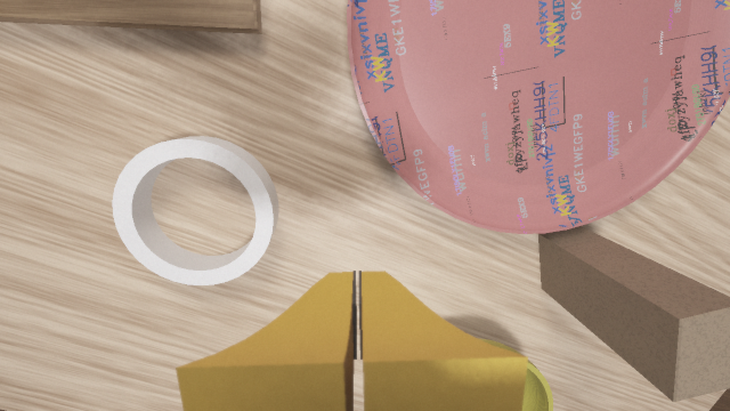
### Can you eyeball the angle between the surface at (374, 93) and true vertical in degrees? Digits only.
65

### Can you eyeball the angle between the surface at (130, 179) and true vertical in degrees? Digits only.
90

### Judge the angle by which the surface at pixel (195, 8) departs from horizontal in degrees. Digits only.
0

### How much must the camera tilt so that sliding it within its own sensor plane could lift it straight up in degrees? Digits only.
73

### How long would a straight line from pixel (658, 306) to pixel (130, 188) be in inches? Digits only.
11.8

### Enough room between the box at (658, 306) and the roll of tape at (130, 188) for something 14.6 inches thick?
Nope

